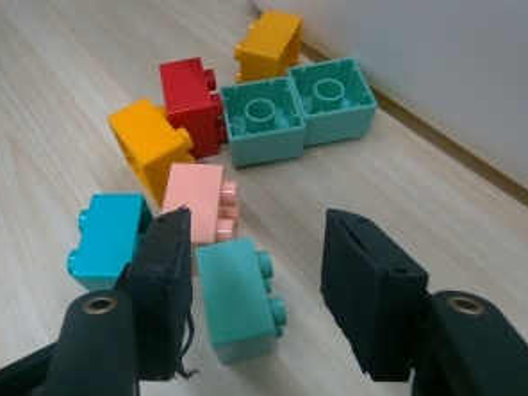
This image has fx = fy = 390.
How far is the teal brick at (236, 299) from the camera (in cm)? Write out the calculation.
True span ≈ 2.0 cm
Edge pixels: (203, 308), (269, 291)
Span in the image = √((269 - 203)² + (308 - 291)²) = 68 px
Depth = focal length · true span / span in the image = 390 · 2.0 / 68 = 11.5 cm
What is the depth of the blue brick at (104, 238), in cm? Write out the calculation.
True span ≈ 3.4 cm
Edge pixels: (81, 284), (127, 193)
Span in the image = √((127 - 81)² + (284 - 193)²) = 102 px
Depth = focal length · true span / span in the image = 390 · 3.4 / 102 = 13.0 cm
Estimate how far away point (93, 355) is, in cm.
5.7
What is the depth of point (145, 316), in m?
0.073
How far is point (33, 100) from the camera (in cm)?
21.2
